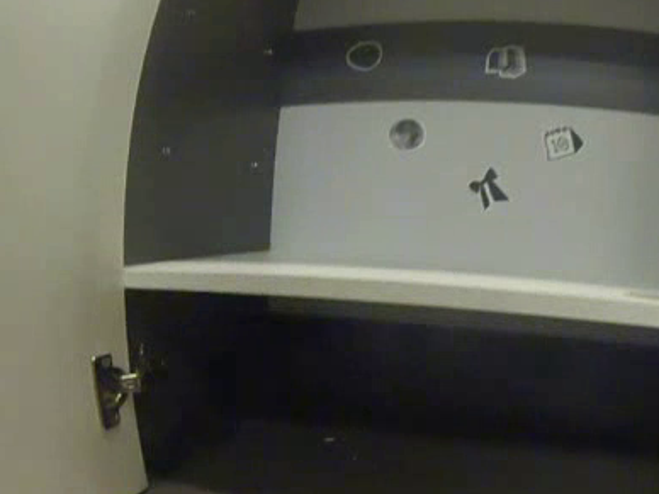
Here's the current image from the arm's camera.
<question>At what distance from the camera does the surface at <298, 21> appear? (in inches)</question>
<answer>25.5in</answer>
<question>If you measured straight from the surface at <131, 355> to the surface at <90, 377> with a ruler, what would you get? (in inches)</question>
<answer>1.9in</answer>
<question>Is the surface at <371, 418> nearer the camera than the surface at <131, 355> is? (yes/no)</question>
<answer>No</answer>
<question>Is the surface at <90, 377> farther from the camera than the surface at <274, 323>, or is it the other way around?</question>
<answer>The surface at <274, 323></answer>
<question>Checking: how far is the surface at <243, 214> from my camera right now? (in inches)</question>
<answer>23.4in</answer>
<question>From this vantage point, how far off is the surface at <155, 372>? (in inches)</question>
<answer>16.9in</answer>
